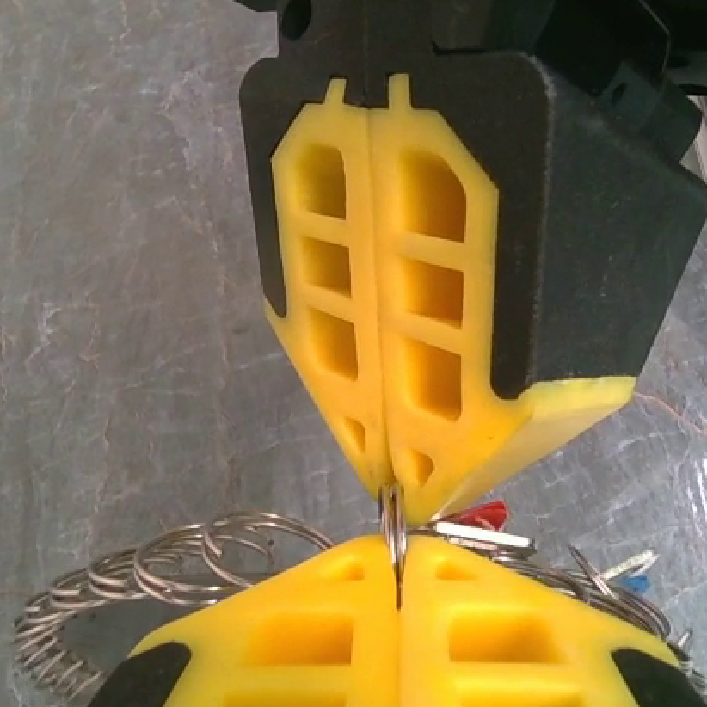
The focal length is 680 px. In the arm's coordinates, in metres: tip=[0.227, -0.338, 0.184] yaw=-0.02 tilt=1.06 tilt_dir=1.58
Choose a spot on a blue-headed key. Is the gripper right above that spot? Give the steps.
Blue-headed key: at (635, 582)
Spot straight below the gripper: (436, 703)
Gap right in the image ≈ 0.074 m
Gap up in the image ≈ 0.038 m
Image right, in the arm's axes = (cos(yaw), sin(yaw)) = (cos(-0.02), sin(-0.02)) = (1.000, -0.020)
Image up, in the arm's axes = (-sin(yaw), cos(yaw)) = (0.020, 1.000)
Move = gap right * image right + gap up * image up = 0.074 * (1.000, -0.020) + 0.038 * (0.020, 1.000) = (0.075, 0.037) m
Target = tip + move = (0.227, -0.338) + (0.075, 0.037) = (0.302, -0.301) m
Distance to move = sqrt(0.075^2 + 0.037^2) = 0.084 m
Lined up (within 0.02 m)? 0.084 >= 0.02, so no
